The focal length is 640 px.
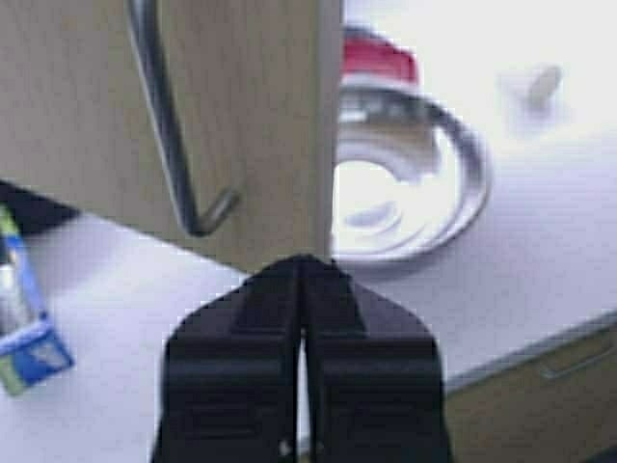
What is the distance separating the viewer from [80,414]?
1.811 feet

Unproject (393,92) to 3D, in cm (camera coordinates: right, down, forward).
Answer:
(10.0, -18.7, 75.2)

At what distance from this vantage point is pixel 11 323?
1.802 ft

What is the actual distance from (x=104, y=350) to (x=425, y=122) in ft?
1.418

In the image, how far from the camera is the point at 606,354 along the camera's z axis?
2.681 feet

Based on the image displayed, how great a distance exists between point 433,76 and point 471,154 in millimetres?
204

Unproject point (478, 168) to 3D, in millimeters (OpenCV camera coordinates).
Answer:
(186, -90, 696)

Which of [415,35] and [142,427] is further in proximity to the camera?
[415,35]

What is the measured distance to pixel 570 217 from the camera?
70.0 centimetres

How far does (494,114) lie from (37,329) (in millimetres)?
596

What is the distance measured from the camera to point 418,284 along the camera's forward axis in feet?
2.108

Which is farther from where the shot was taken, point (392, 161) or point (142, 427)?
point (392, 161)

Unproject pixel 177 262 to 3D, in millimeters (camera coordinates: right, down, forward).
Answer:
(-137, 14, 662)

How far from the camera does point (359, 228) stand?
69.1 centimetres

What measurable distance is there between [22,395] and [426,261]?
1.334 ft

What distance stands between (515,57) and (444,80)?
0.331 ft

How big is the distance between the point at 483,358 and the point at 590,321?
12.2cm

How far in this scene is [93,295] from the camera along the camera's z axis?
2.085 ft

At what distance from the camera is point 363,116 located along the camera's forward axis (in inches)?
29.75

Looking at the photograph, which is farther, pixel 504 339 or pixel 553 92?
pixel 553 92

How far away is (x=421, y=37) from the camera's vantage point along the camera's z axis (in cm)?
92.8
